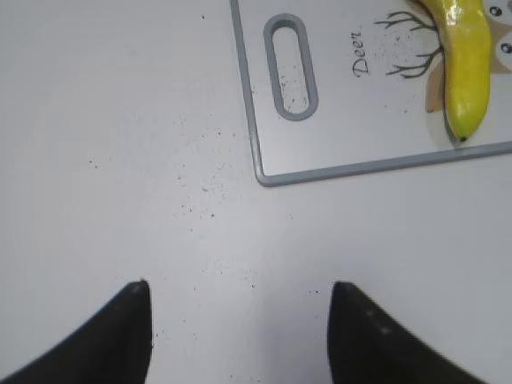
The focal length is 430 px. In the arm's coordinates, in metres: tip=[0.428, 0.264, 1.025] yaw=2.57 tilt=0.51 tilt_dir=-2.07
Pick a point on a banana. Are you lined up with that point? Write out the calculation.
Banana: at (462, 22)
Going straight down, the gripper lands at: (247, 283)
Error right in the image ≈ 0.179 m
Error up in the image ≈ 0.220 m
Image right, in the arm's axes = (cos(yaw), sin(yaw)) = (cos(2.57), sin(2.57)) = (-0.841, 0.541)
Image up, in the arm's axes = (-sin(yaw), cos(yaw)) = (-0.541, -0.841)
Move = error right · image right + error up · image up = 0.179 · (-0.841, 0.541) + 0.220 · (-0.541, -0.841) = (-0.270, -0.088) m
Target = tip + move = (0.428, 0.264) + (-0.270, -0.088) = (0.158, 0.176) m
Distance to move = √((-0.270)² + (-0.088)²) = 0.284 m
Lined up (within 0.02 m)? 0.284 ≥ 0.02, so no
